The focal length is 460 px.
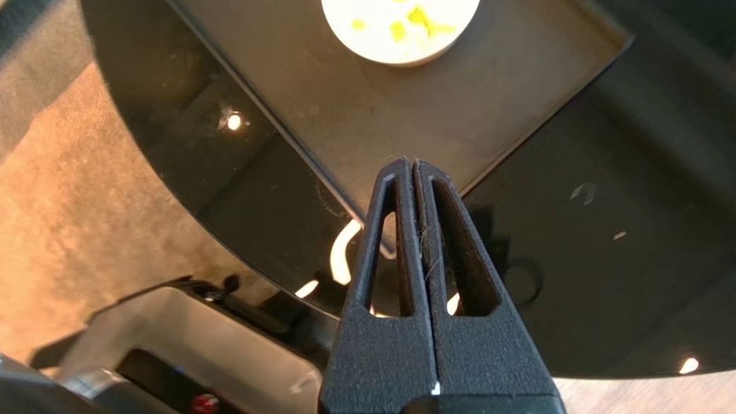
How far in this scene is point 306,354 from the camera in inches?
22.88

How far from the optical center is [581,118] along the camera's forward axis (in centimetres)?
34.3

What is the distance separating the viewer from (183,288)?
0.633 metres

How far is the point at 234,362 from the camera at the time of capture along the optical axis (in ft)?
1.935

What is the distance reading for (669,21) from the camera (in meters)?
0.331

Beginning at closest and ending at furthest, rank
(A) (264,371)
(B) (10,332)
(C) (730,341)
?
(C) (730,341)
(A) (264,371)
(B) (10,332)

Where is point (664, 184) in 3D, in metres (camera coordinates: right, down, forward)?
(0.217, -0.016, 0.330)

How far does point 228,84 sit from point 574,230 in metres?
0.317

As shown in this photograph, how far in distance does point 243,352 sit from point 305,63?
378 millimetres

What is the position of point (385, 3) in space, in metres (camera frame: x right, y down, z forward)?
(0.014, -0.160, 0.354)

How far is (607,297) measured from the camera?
33.8 cm

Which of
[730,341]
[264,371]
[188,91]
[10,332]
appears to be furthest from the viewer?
[10,332]

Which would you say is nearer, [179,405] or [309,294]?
[309,294]

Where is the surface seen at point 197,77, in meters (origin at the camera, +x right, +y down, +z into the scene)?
(-0.157, -0.119, 0.422)

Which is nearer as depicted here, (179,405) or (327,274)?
(327,274)

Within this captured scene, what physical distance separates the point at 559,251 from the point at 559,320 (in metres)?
0.051

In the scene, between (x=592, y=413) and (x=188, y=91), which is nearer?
(x=188, y=91)

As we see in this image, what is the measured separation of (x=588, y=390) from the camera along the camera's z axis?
71.5 centimetres

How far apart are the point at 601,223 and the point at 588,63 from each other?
0.396 feet

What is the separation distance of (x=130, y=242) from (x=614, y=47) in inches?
35.87

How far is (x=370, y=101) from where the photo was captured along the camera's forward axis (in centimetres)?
37.7

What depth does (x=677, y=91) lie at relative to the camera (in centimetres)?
32.8

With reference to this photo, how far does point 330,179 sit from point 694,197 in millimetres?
274
